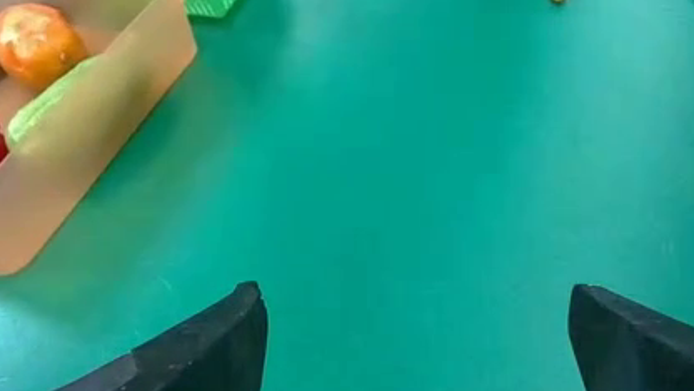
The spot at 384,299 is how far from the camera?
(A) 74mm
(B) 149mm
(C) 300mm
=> C
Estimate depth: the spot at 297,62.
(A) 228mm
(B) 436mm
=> B
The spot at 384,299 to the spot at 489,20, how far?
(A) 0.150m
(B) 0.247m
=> B
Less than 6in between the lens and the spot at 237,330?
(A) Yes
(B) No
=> A
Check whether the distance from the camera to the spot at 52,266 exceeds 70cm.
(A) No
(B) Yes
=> A
